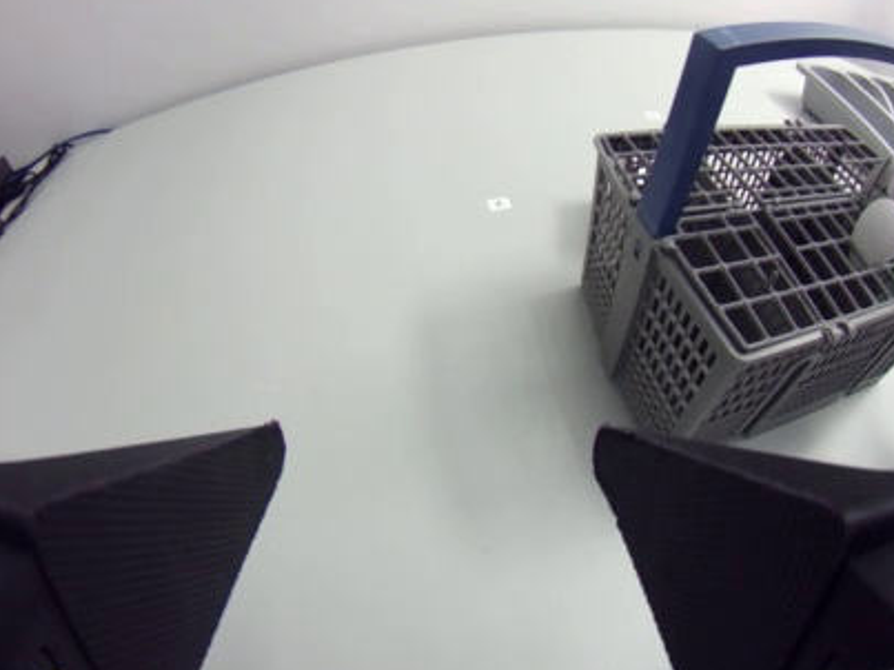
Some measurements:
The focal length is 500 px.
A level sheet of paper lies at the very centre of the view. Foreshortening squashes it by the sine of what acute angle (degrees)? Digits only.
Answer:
54
